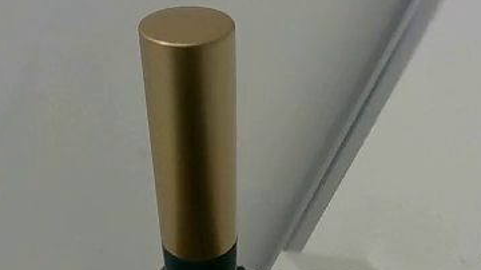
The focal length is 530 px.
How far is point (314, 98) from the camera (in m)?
0.62
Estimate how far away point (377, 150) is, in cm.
57.3
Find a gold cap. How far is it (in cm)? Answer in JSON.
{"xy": [185, 40], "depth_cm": 7.3}
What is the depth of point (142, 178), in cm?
57.6
